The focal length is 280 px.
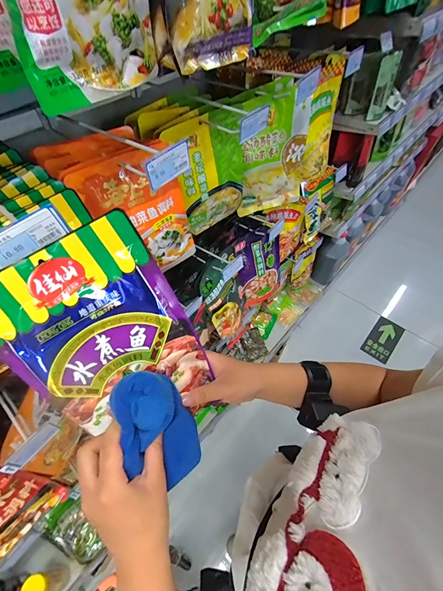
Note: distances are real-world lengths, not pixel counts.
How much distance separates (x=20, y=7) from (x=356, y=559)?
1.710ft

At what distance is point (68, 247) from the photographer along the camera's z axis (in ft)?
0.90

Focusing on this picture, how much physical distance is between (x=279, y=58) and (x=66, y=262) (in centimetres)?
88.3

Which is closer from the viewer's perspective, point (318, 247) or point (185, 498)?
point (185, 498)

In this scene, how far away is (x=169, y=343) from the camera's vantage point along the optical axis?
12.40 inches

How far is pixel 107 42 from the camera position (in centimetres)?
31.5

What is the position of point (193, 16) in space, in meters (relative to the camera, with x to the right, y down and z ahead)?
(-0.036, -0.361, 0.361)

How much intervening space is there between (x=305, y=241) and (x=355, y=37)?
66.4 cm

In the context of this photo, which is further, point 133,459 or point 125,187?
point 125,187

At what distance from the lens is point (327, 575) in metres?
0.19

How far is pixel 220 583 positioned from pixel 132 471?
0.14 m

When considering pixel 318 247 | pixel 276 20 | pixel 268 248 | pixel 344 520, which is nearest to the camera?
pixel 344 520

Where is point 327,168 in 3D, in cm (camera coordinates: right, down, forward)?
(39.2, -46.8, 102.9)

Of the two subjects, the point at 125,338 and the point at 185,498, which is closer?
the point at 125,338

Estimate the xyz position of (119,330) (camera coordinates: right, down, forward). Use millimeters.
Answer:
(-108, 37, 298)

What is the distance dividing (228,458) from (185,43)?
141.0 cm

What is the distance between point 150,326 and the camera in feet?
1.00

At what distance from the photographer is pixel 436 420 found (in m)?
0.21

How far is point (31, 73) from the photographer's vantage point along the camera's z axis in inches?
11.08

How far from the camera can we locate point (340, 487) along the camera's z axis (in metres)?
0.22

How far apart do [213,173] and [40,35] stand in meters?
0.43

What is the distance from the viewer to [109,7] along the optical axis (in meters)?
0.30

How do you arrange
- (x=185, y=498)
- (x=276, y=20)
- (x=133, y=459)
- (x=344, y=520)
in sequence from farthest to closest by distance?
1. (x=185, y=498)
2. (x=276, y=20)
3. (x=133, y=459)
4. (x=344, y=520)
